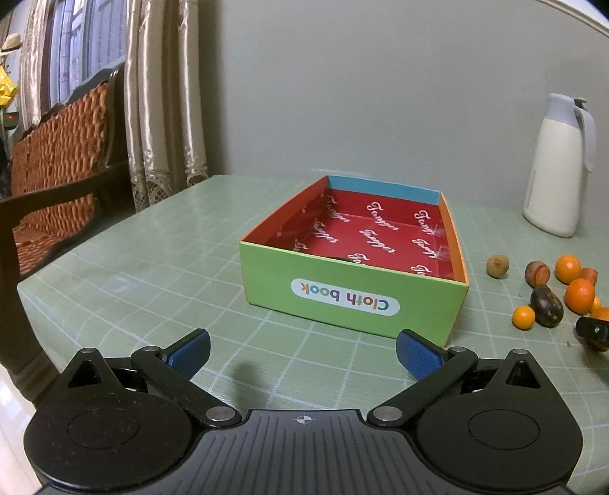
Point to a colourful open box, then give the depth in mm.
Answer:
(354, 301), 193 mm

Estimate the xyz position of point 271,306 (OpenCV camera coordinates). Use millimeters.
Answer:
(-26, 35, 226)

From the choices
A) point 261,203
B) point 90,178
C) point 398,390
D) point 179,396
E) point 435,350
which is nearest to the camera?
point 179,396

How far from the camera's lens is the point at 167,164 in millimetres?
627

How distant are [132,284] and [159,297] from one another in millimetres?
47

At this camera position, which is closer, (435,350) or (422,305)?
(435,350)

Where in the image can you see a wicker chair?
(57,160)

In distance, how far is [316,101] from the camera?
0.562 meters

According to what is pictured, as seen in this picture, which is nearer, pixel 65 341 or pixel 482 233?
pixel 65 341

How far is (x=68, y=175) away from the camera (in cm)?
69.5

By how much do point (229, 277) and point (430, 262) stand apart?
21.5 centimetres

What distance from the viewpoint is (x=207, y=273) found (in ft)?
0.905

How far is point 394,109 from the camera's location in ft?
1.684

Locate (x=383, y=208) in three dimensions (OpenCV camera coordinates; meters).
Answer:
(0.112, -0.076, 0.388)

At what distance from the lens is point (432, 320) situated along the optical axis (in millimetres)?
178

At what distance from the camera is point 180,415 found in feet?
0.184

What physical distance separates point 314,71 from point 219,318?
0.571 meters

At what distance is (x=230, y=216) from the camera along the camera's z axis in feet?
1.352

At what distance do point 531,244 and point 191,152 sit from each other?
75.2cm
